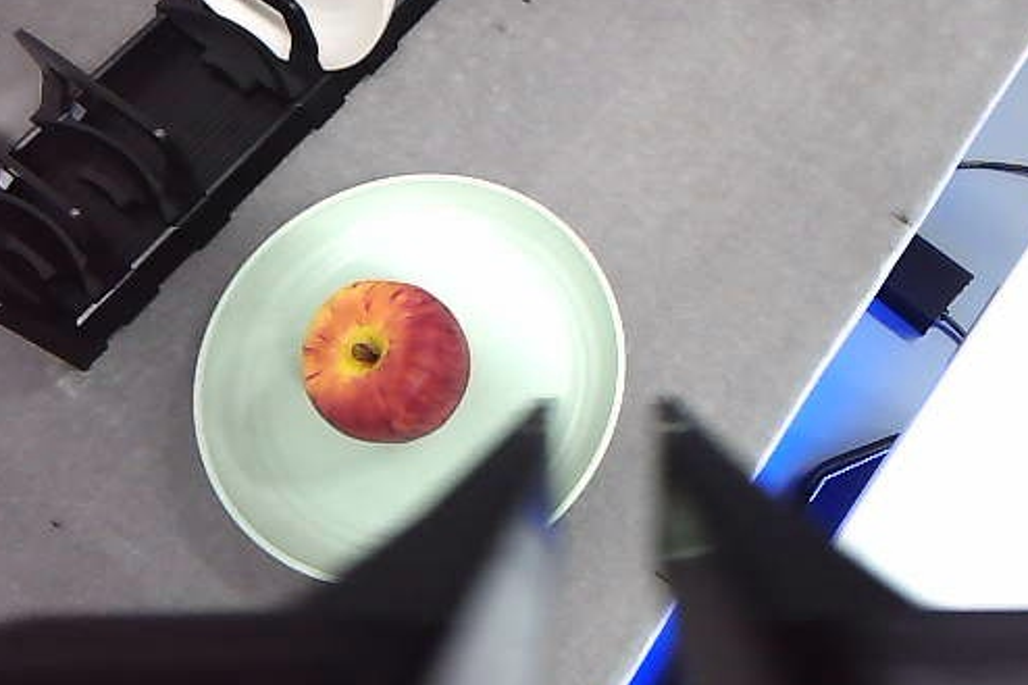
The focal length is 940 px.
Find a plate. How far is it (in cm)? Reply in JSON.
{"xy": [529, 302], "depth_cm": 46.9}
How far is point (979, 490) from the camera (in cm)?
43.7
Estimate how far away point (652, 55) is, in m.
0.540
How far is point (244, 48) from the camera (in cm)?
52.6
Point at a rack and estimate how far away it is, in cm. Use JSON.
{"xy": [134, 155], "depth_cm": 48.9}
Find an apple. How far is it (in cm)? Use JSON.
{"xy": [386, 359], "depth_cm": 39.9}
